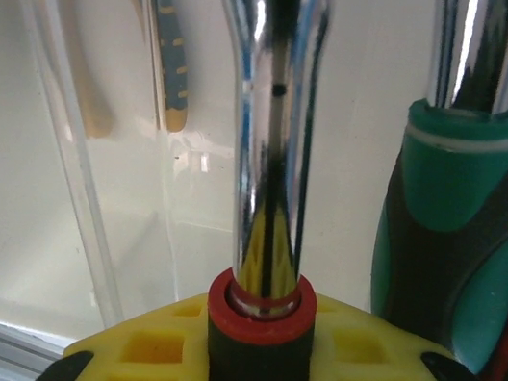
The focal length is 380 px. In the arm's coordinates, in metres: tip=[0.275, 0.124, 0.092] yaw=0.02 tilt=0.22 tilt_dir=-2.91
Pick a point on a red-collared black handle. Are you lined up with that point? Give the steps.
Red-collared black handle: at (263, 319)
Going straight down, the gripper lands at: (295, 166)
Gap right in the picture ≈ 0.005 m (measured parallel to the ground, though from here the point appears left of the landing spot)
Gap up in the picture ≈ 0.024 m (measured parallel to the ground, though from here the point appears below the landing spot)
Picture right, in the arm's axes = (cos(yaw), sin(yaw)) = (cos(0.02), sin(0.02)) = (1.000, 0.020)
Picture up, in the arm's axes = (-sin(yaw), cos(yaw)) = (-0.020, 1.000)
Move = gap right × picture right + gap up × picture up = 0.005 × (1.000, 0.020) + 0.024 × (-0.020, 1.000) = (0.005, 0.024) m
Goal = tip + move = (0.275, 0.124) + (0.005, 0.024) = (0.280, 0.148) m
Length of the move = √(0.005² + 0.024²) = 0.025 m
Lined up (within 0.02 m)? 0.025 ≥ 0.02, so no
